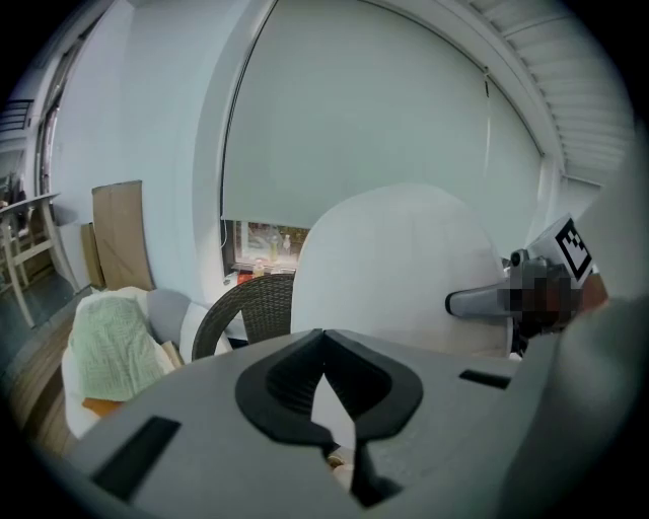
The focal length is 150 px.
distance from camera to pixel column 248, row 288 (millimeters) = 471
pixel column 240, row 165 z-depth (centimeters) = 63.4
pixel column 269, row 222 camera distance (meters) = 0.758
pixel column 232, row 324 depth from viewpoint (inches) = 29.9
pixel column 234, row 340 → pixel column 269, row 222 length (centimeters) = 75.0
